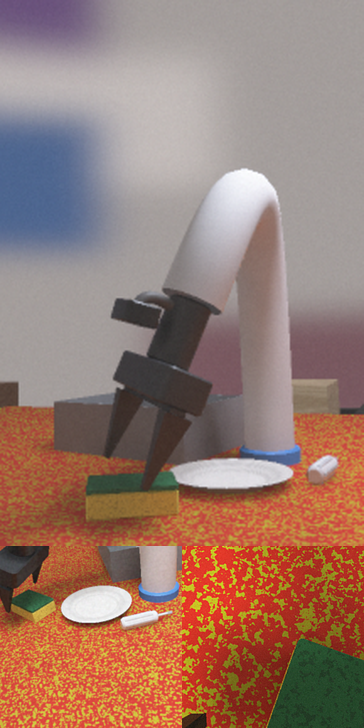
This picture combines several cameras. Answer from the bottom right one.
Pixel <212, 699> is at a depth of 194 millimetres.
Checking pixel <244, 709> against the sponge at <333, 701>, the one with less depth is the sponge at <333, 701>.
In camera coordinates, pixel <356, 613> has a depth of 213 millimetres.
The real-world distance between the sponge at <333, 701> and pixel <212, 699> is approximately 75 millimetres.
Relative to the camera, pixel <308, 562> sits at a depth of 222 millimetres.
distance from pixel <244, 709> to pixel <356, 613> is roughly 98 millimetres
